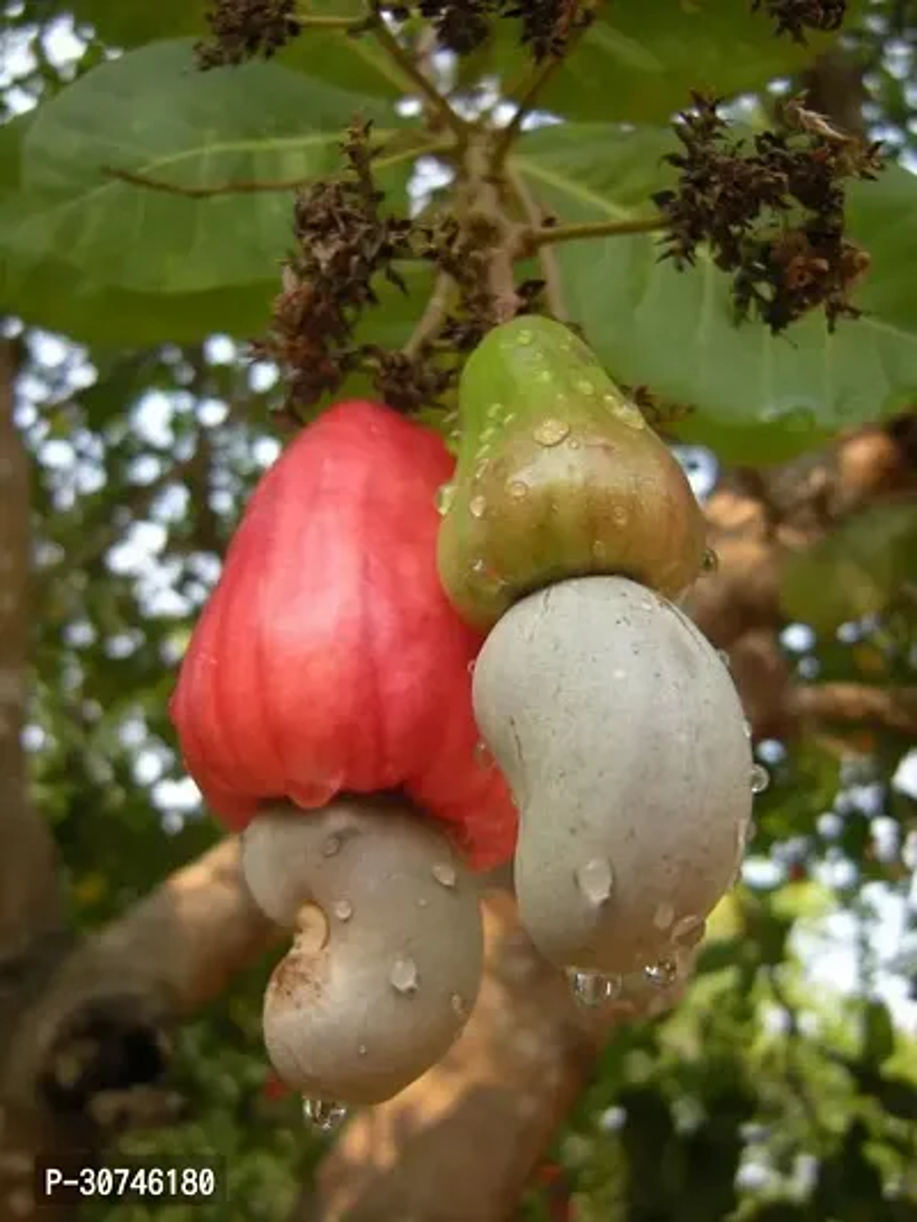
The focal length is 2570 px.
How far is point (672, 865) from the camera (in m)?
0.227
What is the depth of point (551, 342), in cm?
26.4
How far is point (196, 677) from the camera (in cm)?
27.2
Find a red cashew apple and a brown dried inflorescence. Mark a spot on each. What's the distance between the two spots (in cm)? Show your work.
Red cashew apple: at (349, 753), depth ≈ 26.1 cm
Brown dried inflorescence: at (333, 273), depth ≈ 28.3 cm
Difference across the image ≈ 5.2 cm
Depth difference = 28.3 − 26.1 = 2.2 cm
Distance = √(difference across the image² + depth difference²) = √(5.2² + 2.2²) = 5.6 cm
